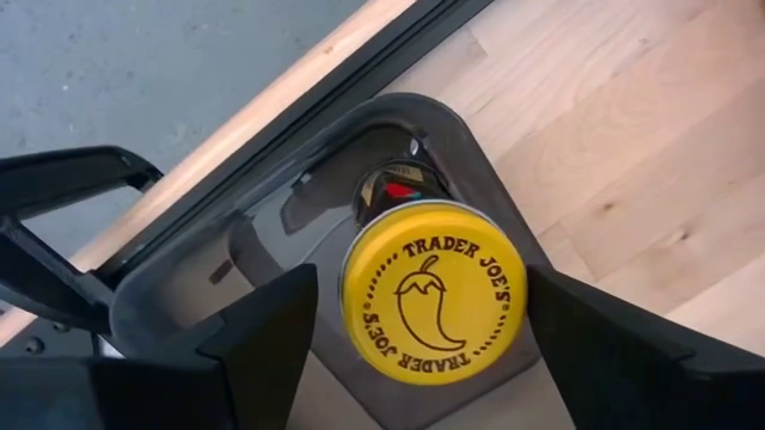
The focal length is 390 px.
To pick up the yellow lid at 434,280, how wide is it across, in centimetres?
The yellow lid at 434,280: about 4.5 cm.
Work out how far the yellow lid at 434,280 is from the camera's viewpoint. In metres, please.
About 0.091 m.
